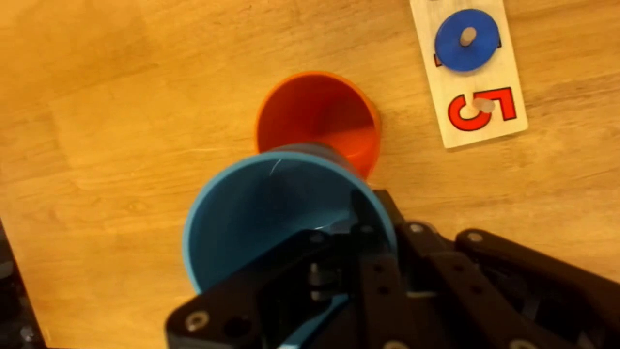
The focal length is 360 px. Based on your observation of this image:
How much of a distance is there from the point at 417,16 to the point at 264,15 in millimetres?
121

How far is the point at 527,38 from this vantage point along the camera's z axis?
0.235 meters

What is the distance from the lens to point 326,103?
0.900 ft

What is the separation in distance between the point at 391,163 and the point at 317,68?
9.5cm

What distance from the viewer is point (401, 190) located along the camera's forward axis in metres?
0.284

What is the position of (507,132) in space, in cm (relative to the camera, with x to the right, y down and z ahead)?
(13.2, -3.0, 24.0)

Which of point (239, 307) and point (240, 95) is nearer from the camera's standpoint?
point (239, 307)

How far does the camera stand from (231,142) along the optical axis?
323 mm

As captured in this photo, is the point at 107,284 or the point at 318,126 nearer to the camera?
the point at 318,126

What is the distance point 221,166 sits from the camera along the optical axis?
33.2 centimetres

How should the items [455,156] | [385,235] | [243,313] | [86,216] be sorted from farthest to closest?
[86,216], [455,156], [385,235], [243,313]

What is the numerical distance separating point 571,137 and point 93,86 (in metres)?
0.419

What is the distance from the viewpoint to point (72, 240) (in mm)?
424

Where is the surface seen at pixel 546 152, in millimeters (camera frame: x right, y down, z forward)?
(162, -16, 246)

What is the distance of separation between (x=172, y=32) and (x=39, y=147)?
22.8cm

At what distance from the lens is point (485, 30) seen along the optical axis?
0.727 feet

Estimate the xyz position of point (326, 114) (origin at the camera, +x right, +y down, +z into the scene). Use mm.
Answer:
(11, -49, 282)

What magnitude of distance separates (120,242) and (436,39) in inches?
14.80

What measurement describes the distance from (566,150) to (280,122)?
0.196m

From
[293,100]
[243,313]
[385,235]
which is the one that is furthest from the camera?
[293,100]

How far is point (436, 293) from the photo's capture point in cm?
9.8

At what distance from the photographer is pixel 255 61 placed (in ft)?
0.980

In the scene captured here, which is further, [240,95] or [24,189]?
[24,189]
